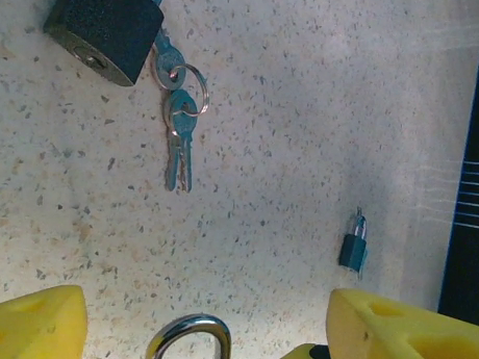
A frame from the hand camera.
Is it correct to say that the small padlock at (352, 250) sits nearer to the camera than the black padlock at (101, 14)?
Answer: no
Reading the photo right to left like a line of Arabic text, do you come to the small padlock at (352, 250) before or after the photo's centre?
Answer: before
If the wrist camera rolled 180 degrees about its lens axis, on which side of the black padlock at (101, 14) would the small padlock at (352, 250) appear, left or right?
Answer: left
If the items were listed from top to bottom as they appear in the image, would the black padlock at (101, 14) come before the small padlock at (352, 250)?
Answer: yes
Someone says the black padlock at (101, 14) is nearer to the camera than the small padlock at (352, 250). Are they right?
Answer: yes
